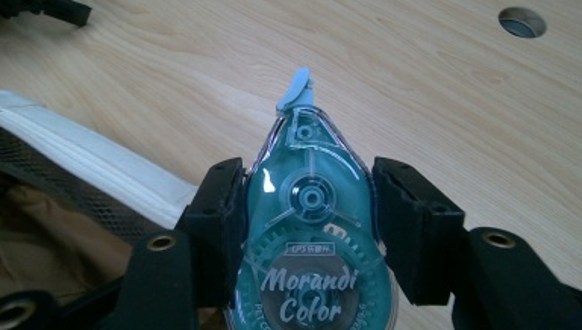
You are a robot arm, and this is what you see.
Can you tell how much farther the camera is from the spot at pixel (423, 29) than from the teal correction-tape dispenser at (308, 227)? 26.0 centimeters.
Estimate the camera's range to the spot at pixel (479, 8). 37.0 centimeters.
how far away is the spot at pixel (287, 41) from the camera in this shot 34.3 centimeters.
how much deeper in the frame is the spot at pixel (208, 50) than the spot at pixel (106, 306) 27.4 centimeters.
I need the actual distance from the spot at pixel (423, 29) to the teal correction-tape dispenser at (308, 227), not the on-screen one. 33.7 centimeters.
